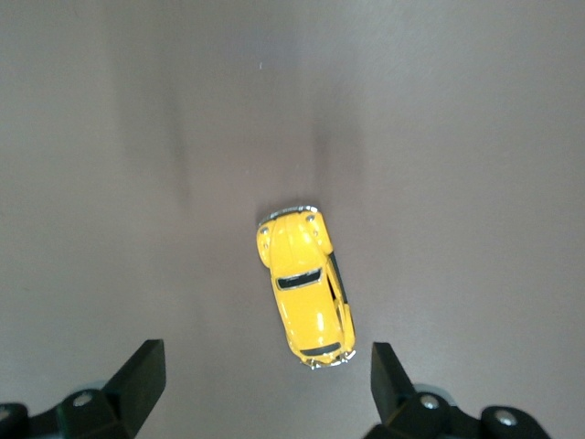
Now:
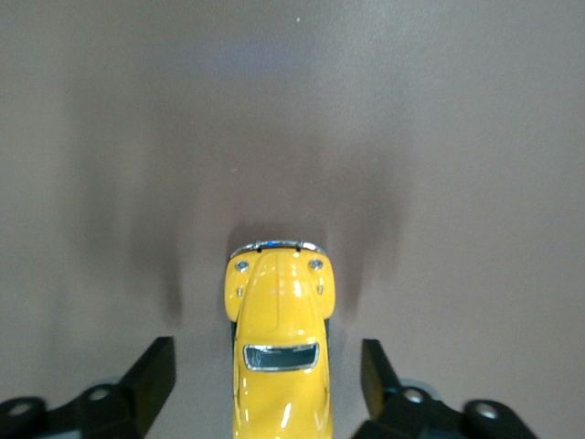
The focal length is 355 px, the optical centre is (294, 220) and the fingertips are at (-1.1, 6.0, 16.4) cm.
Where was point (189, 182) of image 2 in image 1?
[221, 186]
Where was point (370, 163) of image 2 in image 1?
[335, 142]
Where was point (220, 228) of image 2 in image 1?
[248, 210]
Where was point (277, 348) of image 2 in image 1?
[296, 275]
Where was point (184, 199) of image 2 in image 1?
[221, 198]
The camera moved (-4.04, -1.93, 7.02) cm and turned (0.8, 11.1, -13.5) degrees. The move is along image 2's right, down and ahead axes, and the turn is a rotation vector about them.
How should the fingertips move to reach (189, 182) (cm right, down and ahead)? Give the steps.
Match in image 1: (221, 186)
Lens distortion: small
Without the rotation = (221, 186) rotated by (-0.8, -11.1, 13.5) degrees = (156, 164)
Shift in x = 156 − 189 = -33 px
Pixels from centre = 156 − 294 = -138 px
Depth = (focal length × move right − pixels from centre × move ahead) ÷ shift = (355 × (-4.04) − (-138) × 7.02) ÷ (-33) = (-1434.2 − (-968.76)) ÷ (-33) = -465.44 ÷ (-33) = 14.1 cm
Right of the camera = (x − centre x) × depth ÷ focal length = (189 − 294) × 14.1 ÷ 355 = -4.2 cm
Down from the camera = (y − centre y) × depth ÷ focal length = (182 − 220) × 14.1 ÷ 355 = -1.5 cm
From the fingertips = (right, down, depth) − fingertips = (-4.2, -1.5, 14.1) − (-1.1, 6.0, 16.4) = (-3.1, -7.5, -2.3) cm
Between the fingers? no
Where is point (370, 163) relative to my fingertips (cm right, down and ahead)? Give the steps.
Match in image 1: (335, 142)
Lens distortion: small
Without the rotation = (335, 142) rotated by (-0.8, -11.1, 13.5) degrees = (283, 151)
Shift in x = 283 − 370 = -87 px
Pixels from centre = 283 − 294 = -11 px
Depth = (focal length × move right − pixels from centre × move ahead) ÷ shift = (355 × (-4.04) − (-11) × 7.02) ÷ (-87) = (-1434.2 − (-77.22)) ÷ (-87) = -1356.98 ÷ (-87) = 15.6 cm
Right of the camera = (x − centre x) × depth ÷ focal length = (370 − 294) × 15.6 ÷ 355 = 3.3 cm
Down from the camera = (y − centre y) × depth ÷ focal length = (163 − 220) × 15.6 ÷ 355 = -2.5 cm
From the fingertips = (right, down, depth) − fingertips = (3.3, -2.5, 15.6) − (-1.1, 6.0, 16.4) = (4.4, -8.5, -0.8) cm
Between the fingers? no
